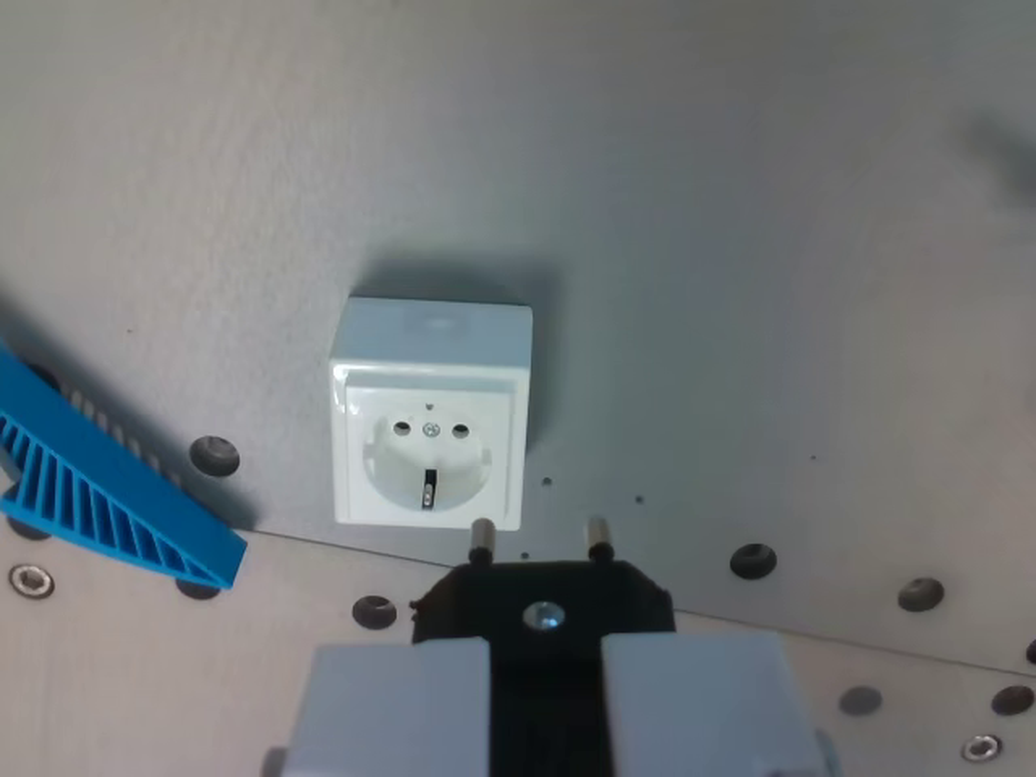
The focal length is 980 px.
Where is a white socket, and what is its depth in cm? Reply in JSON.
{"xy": [429, 376], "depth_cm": 27.2}
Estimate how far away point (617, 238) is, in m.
0.301
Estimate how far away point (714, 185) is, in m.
0.293
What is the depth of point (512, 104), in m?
0.281
